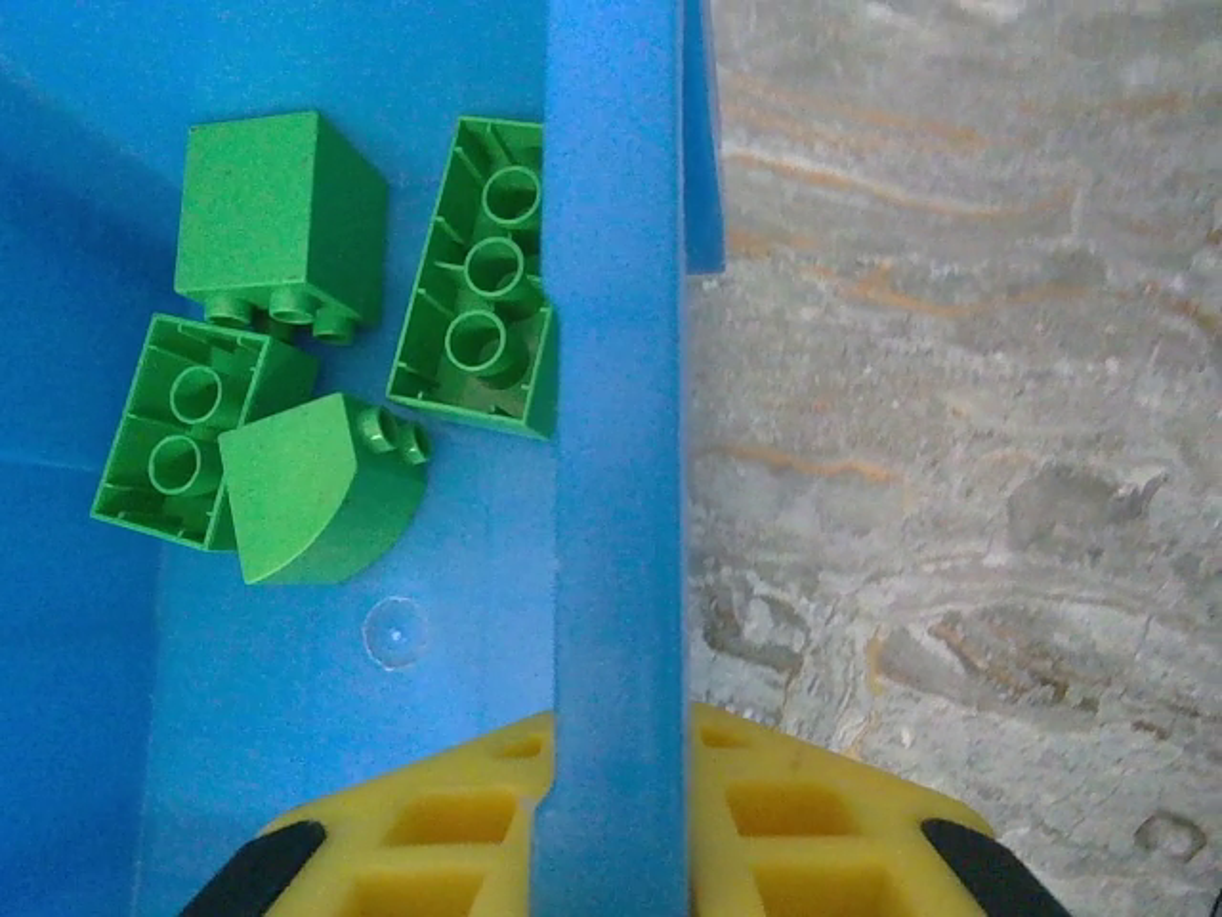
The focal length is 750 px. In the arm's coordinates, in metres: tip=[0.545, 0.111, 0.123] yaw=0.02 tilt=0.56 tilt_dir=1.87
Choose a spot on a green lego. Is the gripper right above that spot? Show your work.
Green lego: at (281, 230)
Where the gripper would land: (686, 633)
Error right in the image ≈ -0.074 m
Error up in the image ≈ 0.089 m
Image right, in the arm's axes = (cos(yaw), sin(yaw)) = (cos(0.02), sin(0.02)) = (1.000, 0.020)
Image up, in the arm's axes = (-sin(yaw), cos(yaw)) = (-0.020, 1.000)
Move = error right * image right + error up * image up = -0.074 * (1.000, 0.020) + 0.089 * (-0.020, 1.000) = (-0.076, 0.088) m
Target = tip + move = (0.545, 0.111) + (-0.076, 0.088) = (0.469, 0.199) m
Length of the move = sqrt((-0.076)^2 + 0.088^2) = 0.116 m
Lined up (within 0.02 m)? 0.116 >= 0.02, so no
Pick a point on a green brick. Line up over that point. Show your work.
Green brick: at (325, 476)
Where the gripper would land: (686, 633)
Error right in the image ≈ -0.063 m
Error up in the image ≈ 0.038 m
Image right, in the arm's axes = (cos(yaw), sin(yaw)) = (cos(0.02), sin(0.02)) = (1.000, 0.020)
Image up, in the arm's axes = (-sin(yaw), cos(yaw)) = (-0.020, 1.000)
Move = error right * image right + error up * image up = -0.063 * (1.000, 0.020) + 0.038 * (-0.020, 1.000) = (-0.064, 0.037) m
Target = tip + move = (0.545, 0.111) + (-0.064, 0.037) = (0.481, 0.148) m
Length of the move = sqrt((-0.064)^2 + 0.037^2) = 0.074 m
Lined up before the move (within 0.02 m)? 0.074 >= 0.02, so no
